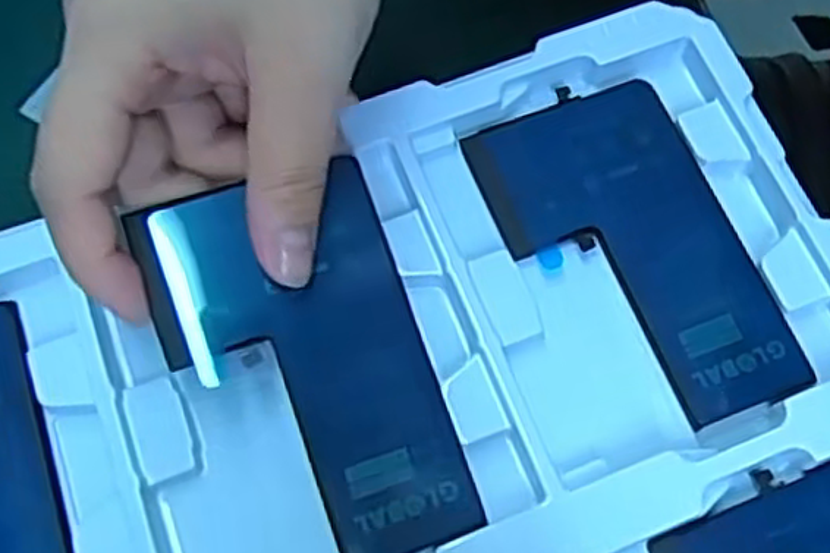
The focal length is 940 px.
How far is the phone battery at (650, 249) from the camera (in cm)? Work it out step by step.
Endpoints: (548, 108), (722, 419)
True size ≈ 10.7 cm
Size in the image = √((722 - 548)² + (419 - 108)²) = 356 px
Distance = focal length · true size / size in the image = 940 · 10.7 / 356 = 28.3 cm
